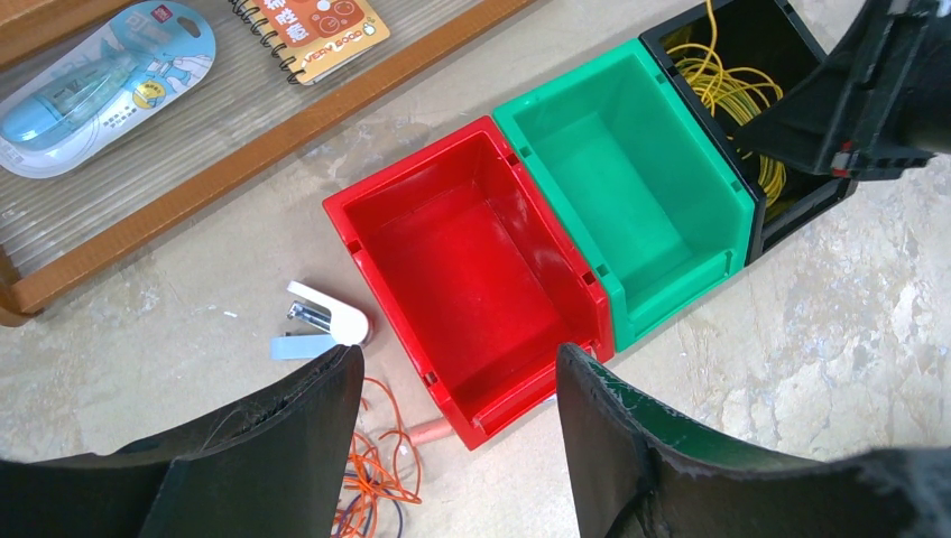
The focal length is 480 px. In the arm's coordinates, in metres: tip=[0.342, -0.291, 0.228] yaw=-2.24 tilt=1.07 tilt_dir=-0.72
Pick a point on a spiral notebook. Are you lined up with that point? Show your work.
Spiral notebook: pixel (315, 33)
Spot straight below the gripper: (443, 375)
Error right in the picture ≈ -0.103 m
Error up in the picture ≈ 0.248 m
Picture right, in the arm's axes = (cos(yaw), sin(yaw)) = (cos(-2.24), sin(-2.24)) = (-0.620, -0.784)
Picture up, in the arm's axes = (-sin(yaw), cos(yaw)) = (0.784, -0.620)
Move = error right × picture right + error up × picture up = -0.103 × (-0.620, -0.784) + 0.248 × (0.784, -0.620) = (0.258, -0.073) m
New position = tip + move = (0.342, -0.291) + (0.258, -0.073) = (0.600, -0.364) m
Distance to move = √(0.258² + (-0.073)²) = 0.268 m
Lined up (within 0.02 m)? 0.268 ≥ 0.02, so no
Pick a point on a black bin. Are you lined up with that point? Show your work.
Black bin: pixel (767, 42)
Spot straight below the gripper: (443, 375)
Error right in the picture ≈ 0.241 m
Error up in the picture ≈ 0.250 m
Picture right, in the arm's axes = (cos(yaw), sin(yaw)) = (cos(-2.24), sin(-2.24)) = (-0.620, -0.784)
Picture up, in the arm's axes = (-sin(yaw), cos(yaw)) = (0.784, -0.620)
Move = error right × picture right + error up × picture up = 0.241 × (-0.620, -0.784) + 0.250 × (0.784, -0.620) = (0.047, -0.344) m
New position = tip + move = (0.342, -0.291) + (0.047, -0.344) = (0.389, -0.635) m
Distance to move = √(0.047² + (-0.344)²) = 0.347 m
Lined up (within 0.02 m)? 0.347 ≥ 0.02, so no
